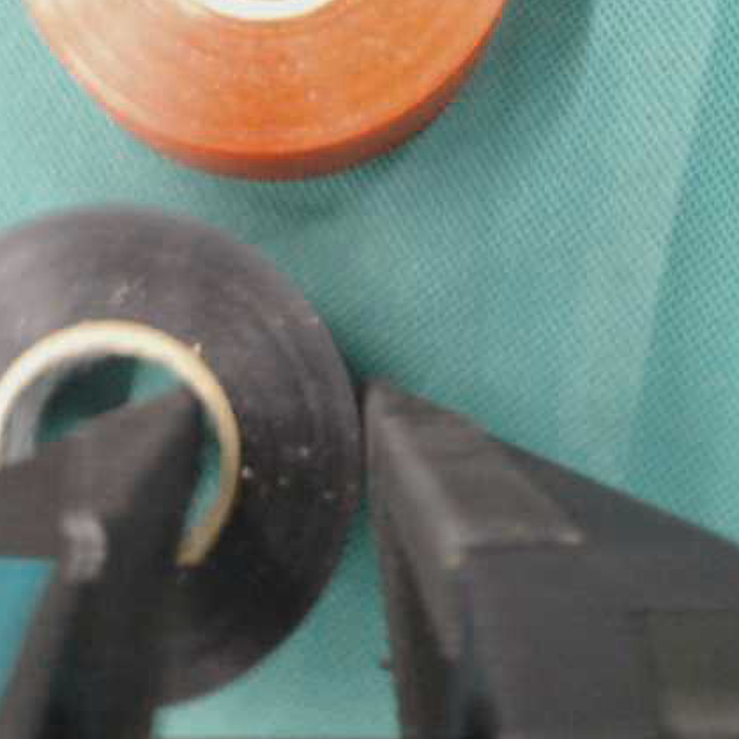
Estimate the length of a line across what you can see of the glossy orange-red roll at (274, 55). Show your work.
True span ≈ 5.8 cm
Opposite edges: (59, 55), (478, 55)
Apparent span = 478 − 59 = 419 px
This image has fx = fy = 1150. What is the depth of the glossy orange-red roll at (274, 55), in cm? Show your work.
Depth = focal length × true span / apparent span = 1150 × 5.8 / 419 = 15.9 cm
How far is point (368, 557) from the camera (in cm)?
17.5
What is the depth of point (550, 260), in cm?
17.5
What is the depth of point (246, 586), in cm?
15.6
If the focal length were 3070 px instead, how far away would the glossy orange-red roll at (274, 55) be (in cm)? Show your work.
Depth = focal length × true span / apparent span = 3070 × 5.8 / 419 = 42.5 cm
